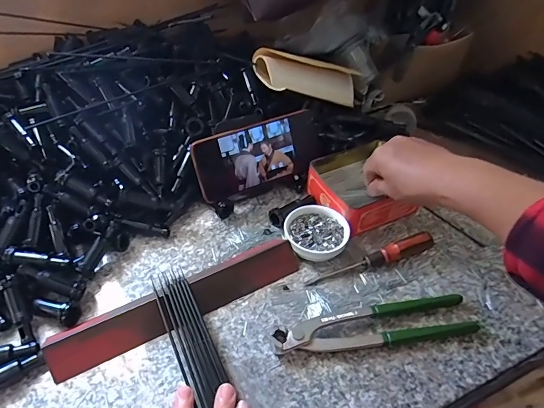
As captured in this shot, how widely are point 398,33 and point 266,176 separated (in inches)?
15.38

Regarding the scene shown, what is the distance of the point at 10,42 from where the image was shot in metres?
0.510

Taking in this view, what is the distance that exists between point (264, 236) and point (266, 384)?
173 mm

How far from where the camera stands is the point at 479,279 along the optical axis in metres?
0.436

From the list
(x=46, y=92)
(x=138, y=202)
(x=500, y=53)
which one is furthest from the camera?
(x=500, y=53)

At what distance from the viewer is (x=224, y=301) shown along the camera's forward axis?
39.6 centimetres

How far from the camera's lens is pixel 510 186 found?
348mm

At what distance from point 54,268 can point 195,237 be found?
0.516 ft

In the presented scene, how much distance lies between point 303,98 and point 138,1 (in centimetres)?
28.4

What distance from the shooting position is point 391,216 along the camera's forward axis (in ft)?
1.597

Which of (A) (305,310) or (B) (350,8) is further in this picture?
(B) (350,8)

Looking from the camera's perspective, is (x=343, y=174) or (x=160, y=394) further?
(x=343, y=174)

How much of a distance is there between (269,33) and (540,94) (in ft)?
1.490

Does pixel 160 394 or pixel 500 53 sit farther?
pixel 500 53

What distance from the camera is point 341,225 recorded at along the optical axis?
451 millimetres

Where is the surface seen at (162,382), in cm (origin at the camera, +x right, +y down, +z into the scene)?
(-9.9, 16.1, 33.4)

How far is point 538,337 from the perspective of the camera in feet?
1.273

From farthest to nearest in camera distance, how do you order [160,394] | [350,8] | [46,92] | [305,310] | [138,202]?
[350,8], [46,92], [138,202], [305,310], [160,394]

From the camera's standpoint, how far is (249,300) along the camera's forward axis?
0.401 m

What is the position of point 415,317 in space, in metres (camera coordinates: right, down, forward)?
(0.145, 0.116, 0.397)

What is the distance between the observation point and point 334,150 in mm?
535

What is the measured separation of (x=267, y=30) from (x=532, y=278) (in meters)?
0.549

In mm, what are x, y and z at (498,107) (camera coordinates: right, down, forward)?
(371, -158, 660)
